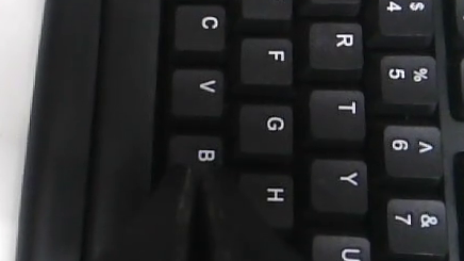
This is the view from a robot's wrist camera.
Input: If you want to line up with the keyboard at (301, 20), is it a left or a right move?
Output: right
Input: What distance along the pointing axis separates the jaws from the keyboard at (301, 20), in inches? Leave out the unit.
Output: 1.8
